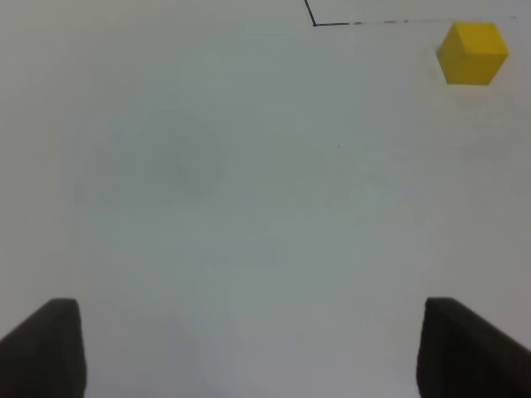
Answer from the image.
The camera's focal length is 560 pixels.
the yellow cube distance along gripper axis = 14.8 inches.
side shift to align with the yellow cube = Right 7.6 inches.
